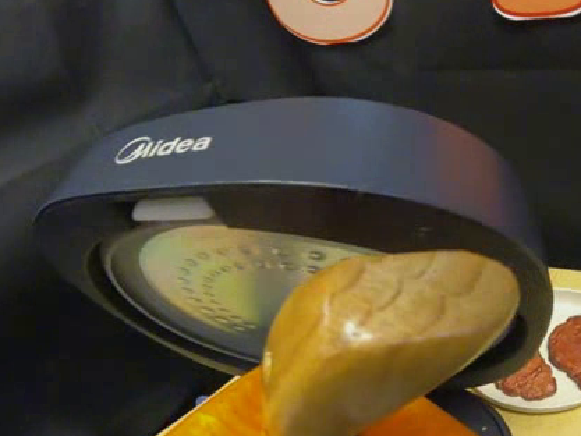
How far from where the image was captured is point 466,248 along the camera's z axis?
0.344ft

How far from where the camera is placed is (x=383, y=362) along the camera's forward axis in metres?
0.077

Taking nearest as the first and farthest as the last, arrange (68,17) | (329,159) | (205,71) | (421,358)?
(421,358)
(329,159)
(68,17)
(205,71)

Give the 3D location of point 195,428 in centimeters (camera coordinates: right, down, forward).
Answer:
(-2.4, 6.2, 10.2)

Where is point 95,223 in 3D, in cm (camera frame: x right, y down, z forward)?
(-6.4, 0.4, 13.9)

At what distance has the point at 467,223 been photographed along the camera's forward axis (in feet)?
0.321

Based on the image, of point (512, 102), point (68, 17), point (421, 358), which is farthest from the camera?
point (68, 17)

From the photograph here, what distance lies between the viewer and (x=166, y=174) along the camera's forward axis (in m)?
0.113

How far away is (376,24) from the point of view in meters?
0.568

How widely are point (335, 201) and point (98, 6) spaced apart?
89.8 cm

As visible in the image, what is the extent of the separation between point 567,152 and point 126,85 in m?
0.805

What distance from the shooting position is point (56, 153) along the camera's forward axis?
0.773 meters

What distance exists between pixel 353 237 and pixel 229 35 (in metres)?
0.798

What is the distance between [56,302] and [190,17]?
706 mm

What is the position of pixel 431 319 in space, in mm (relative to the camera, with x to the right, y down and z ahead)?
(26, 22, 78)

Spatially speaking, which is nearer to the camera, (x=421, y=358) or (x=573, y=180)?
(x=421, y=358)

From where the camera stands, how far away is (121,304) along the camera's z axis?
227mm

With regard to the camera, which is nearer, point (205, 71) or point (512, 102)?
point (512, 102)

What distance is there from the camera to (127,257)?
18.7cm

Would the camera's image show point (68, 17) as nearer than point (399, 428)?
No

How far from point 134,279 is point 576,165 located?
1.779 ft

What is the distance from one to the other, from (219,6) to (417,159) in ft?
2.631

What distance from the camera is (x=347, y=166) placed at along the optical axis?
0.100 meters
